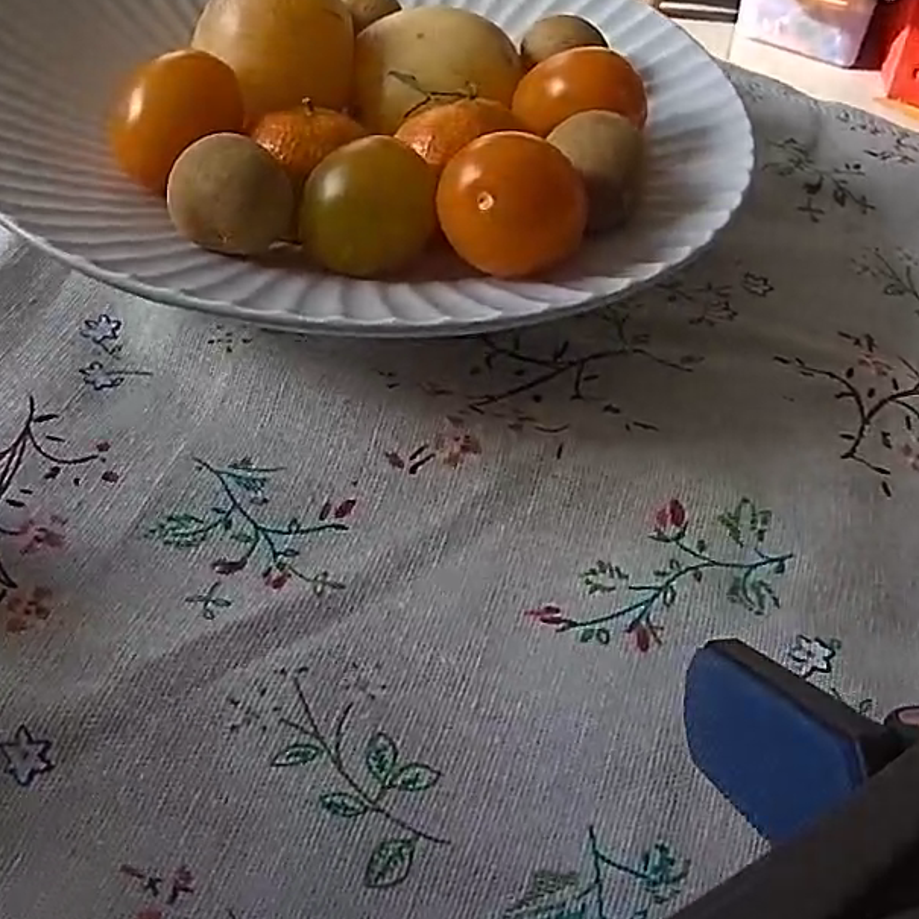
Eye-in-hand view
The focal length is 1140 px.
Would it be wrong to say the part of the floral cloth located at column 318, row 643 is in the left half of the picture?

no

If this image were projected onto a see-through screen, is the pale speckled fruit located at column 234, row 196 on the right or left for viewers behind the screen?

right

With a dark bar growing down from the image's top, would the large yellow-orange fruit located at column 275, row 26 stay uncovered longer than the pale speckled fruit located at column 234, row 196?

no

